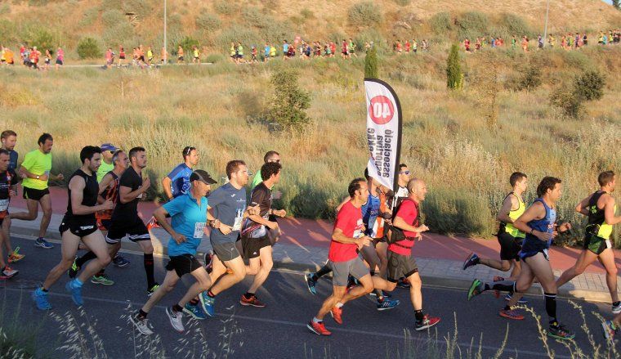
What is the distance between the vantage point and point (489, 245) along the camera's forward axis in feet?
35.2

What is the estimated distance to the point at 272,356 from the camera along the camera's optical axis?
612 centimetres

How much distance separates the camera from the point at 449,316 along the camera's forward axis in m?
7.30

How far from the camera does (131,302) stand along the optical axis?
7.68 meters

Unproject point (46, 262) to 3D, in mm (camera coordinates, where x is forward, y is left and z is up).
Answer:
(9383, 3942, -1243)

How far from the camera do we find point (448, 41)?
190ft

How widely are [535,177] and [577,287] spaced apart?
19.2 feet

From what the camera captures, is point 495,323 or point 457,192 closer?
point 495,323

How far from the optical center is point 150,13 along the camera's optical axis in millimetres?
64500

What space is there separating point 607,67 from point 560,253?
3673 cm

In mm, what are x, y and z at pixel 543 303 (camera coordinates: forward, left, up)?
(7844, -2908, -1548)

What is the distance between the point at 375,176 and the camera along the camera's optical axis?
786cm

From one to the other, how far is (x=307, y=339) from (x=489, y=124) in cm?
1606

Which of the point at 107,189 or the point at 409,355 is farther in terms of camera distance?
the point at 107,189

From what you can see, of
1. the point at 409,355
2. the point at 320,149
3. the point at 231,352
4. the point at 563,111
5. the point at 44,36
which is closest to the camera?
the point at 409,355

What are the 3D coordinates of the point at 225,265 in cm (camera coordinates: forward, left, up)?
(727, 98, -99)

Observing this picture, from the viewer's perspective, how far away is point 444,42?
173 feet

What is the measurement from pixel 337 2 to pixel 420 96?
1801 inches

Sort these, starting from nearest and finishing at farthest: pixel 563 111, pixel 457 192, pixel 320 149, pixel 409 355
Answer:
pixel 409 355 < pixel 457 192 < pixel 320 149 < pixel 563 111

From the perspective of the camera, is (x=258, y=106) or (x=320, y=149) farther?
(x=258, y=106)

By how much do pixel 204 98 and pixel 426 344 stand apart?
22.2 metres

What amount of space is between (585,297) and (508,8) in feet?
234

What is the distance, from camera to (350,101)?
2752 cm
